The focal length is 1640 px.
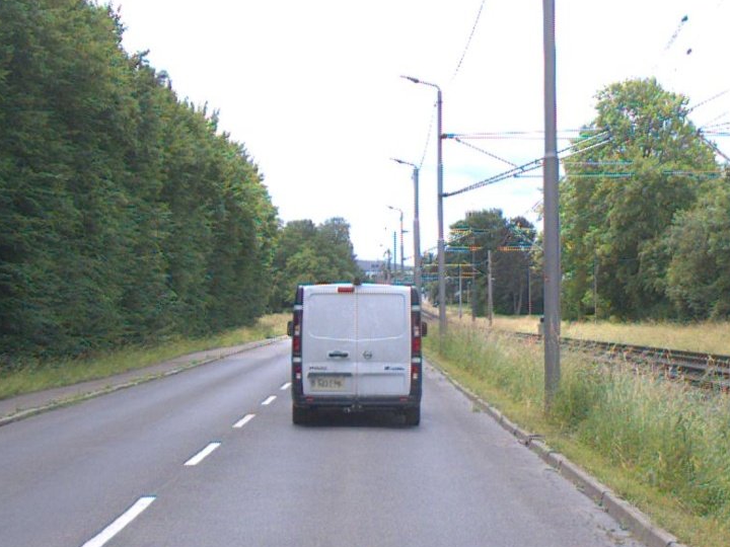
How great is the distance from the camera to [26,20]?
41.5 m

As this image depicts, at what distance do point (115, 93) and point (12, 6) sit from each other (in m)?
16.0

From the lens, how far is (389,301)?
22270 mm

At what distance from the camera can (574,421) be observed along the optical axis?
67.9ft

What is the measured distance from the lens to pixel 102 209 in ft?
173

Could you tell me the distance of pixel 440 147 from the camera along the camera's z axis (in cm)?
5525

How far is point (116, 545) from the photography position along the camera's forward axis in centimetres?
1049

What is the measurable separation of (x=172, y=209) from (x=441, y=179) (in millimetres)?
21704

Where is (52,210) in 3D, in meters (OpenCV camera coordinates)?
(-8.17, -1.56, 43.12)

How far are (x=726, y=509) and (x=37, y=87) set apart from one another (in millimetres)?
31414

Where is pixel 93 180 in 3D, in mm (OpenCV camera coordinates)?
(-8424, -2731, 51365)

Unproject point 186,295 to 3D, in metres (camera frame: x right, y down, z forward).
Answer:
(-8.59, 0.99, 78.92)

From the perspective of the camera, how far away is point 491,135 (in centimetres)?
5588

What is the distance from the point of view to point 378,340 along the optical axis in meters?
22.2

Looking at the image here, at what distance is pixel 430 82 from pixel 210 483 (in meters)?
41.9

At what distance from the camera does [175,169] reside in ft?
251

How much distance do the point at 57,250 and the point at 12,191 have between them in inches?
266
